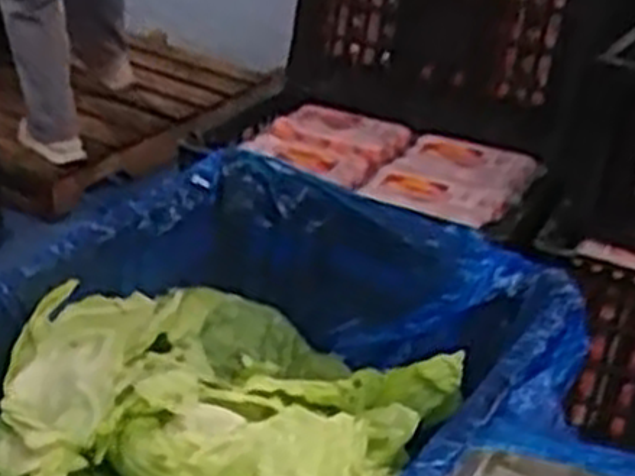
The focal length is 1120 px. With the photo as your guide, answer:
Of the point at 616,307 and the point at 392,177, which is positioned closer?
the point at 616,307

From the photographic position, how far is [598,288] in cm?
135.2

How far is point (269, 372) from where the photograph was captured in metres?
0.779

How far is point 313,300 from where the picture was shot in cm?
96.3

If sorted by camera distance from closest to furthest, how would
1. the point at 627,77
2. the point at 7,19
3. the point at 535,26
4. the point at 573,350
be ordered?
the point at 573,350 → the point at 627,77 → the point at 535,26 → the point at 7,19

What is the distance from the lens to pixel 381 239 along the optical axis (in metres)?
0.891

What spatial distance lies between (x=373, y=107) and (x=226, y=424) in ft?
3.255

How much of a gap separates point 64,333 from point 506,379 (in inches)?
12.31

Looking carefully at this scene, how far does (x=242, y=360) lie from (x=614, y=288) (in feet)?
2.141

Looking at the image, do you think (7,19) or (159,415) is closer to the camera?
(159,415)

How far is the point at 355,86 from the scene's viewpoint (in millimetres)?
1689

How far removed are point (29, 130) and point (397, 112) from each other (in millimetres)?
1262

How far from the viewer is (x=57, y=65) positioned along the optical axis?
8.115 ft

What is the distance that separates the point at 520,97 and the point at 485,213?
0.766 feet

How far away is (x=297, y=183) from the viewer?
91.1cm

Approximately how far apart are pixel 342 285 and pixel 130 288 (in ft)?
0.598

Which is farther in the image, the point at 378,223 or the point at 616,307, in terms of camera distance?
the point at 616,307

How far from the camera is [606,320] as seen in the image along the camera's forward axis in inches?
53.44

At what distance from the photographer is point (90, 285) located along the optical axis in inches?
32.84

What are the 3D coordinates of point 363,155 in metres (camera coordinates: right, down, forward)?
(0.063, -0.113, 1.553)

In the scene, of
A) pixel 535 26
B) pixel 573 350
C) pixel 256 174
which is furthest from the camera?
pixel 535 26

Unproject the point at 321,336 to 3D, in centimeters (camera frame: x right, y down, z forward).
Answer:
(0.4, 8.4, 95.4)

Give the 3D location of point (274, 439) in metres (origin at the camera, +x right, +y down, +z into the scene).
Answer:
(-0.027, 0.128, 0.706)
